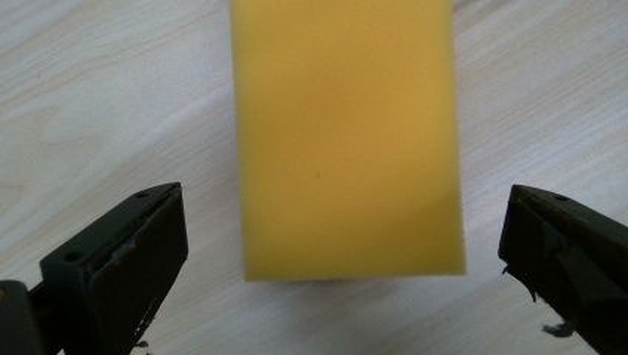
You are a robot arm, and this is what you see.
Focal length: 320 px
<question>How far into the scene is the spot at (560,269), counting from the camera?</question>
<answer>6.9cm</answer>
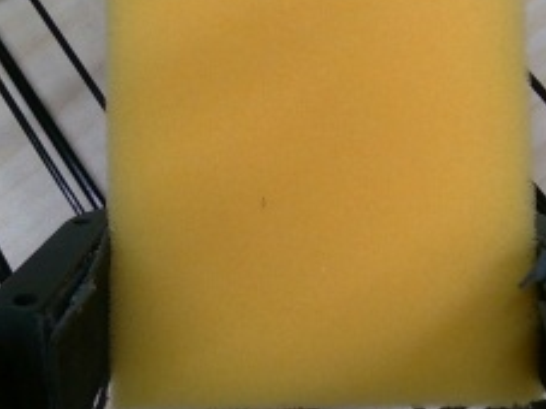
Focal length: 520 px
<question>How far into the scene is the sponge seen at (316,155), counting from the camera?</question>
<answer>8.5cm</answer>
